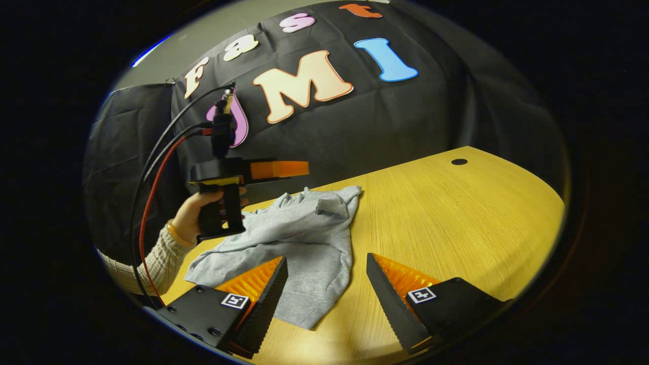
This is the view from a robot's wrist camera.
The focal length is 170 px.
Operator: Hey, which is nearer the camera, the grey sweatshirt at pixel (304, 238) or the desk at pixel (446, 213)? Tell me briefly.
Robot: It's the desk.
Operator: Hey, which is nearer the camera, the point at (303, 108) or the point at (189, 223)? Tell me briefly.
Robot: It's the point at (189, 223).
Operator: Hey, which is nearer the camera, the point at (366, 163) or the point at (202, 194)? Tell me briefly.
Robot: It's the point at (202, 194).
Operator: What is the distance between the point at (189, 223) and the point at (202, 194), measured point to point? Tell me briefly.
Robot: approx 5.5 cm
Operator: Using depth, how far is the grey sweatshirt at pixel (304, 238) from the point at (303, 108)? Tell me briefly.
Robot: That's roughly 53.2 cm.
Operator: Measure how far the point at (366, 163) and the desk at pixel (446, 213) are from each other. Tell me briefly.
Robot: Estimated: 43.5 cm.
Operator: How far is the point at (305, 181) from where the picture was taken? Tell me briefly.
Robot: I'd estimate 71.6 cm.
